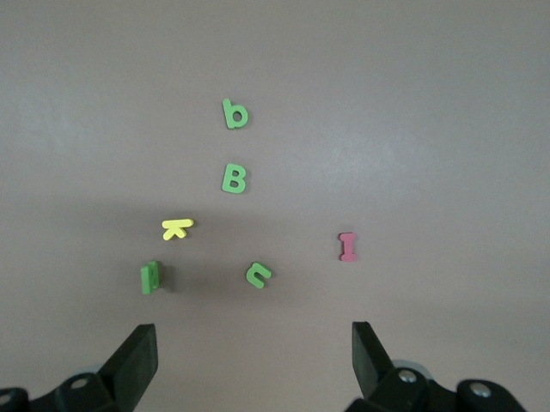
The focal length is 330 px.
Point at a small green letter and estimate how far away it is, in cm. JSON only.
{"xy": [229, 109], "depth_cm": 36.2}
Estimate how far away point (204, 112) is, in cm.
36.9
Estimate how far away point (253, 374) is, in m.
0.39
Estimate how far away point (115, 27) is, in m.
0.36
